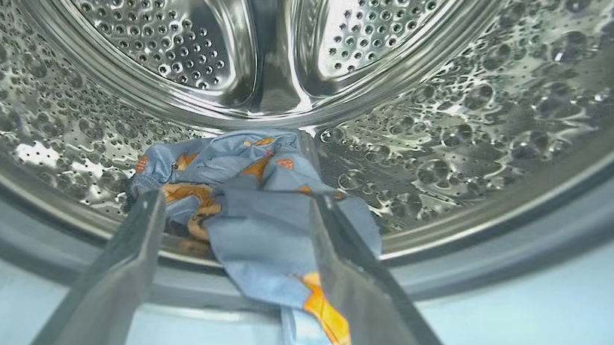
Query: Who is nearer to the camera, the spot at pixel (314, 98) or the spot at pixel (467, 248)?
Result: Between the spot at pixel (314, 98) and the spot at pixel (467, 248), the one that comes first in depth is the spot at pixel (467, 248).
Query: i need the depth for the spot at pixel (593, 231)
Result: The z-distance from the camera to the spot at pixel (593, 231) is 0.168m.
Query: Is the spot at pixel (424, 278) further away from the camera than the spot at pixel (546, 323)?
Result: Yes.
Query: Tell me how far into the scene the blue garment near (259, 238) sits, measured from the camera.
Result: The camera's distance to the blue garment near (259, 238) comes out to 0.175m.
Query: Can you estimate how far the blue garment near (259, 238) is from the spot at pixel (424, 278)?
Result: The straight-line distance between the spot at pixel (424, 278) and the blue garment near (259, 238) is 0.089m.
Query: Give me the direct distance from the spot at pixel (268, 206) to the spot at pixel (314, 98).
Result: A straight line from the spot at pixel (268, 206) to the spot at pixel (314, 98) would be 0.265m long.
